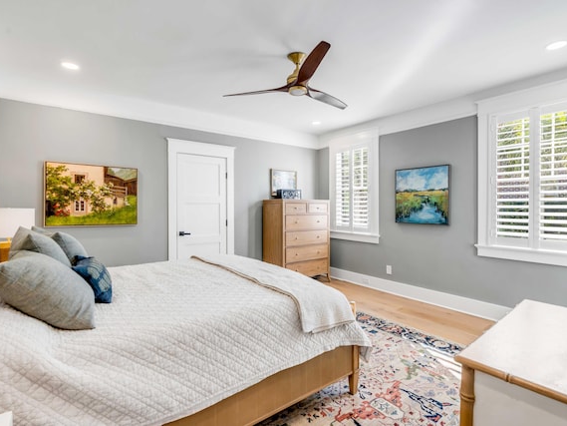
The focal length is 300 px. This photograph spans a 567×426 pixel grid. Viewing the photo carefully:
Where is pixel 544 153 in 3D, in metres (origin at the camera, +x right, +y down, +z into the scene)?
(2.61, -0.60, 2.91)

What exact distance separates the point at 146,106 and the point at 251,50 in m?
1.94

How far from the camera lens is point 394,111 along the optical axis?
4.11 meters

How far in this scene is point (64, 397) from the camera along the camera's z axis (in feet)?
3.56

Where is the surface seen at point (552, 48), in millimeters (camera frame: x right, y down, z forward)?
(2238, -1367, 2414)

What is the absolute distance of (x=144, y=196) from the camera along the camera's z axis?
12.5 feet

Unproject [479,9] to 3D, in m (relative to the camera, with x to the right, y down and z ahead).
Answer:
(1.30, -1.35, 1.94)

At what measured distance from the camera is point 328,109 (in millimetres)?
4032

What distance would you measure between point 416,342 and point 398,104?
9.33ft

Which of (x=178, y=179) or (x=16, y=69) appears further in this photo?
(x=178, y=179)

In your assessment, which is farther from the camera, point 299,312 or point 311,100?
point 311,100

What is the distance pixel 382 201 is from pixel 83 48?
12.9ft

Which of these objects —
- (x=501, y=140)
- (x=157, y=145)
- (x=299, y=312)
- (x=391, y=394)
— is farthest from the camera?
(x=157, y=145)

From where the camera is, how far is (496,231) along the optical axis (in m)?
3.28

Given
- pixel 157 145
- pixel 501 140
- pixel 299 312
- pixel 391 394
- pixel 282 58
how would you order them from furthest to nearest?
pixel 157 145
pixel 501 140
pixel 282 58
pixel 391 394
pixel 299 312

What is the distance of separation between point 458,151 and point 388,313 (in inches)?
85.1

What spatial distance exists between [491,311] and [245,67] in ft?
12.2

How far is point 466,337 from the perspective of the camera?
114 inches

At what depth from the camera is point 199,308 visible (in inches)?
63.0

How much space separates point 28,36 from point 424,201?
14.2 ft

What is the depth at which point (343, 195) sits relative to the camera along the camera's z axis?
5.10 meters

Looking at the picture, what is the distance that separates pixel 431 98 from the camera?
3579 millimetres

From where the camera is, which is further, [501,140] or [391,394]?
[501,140]
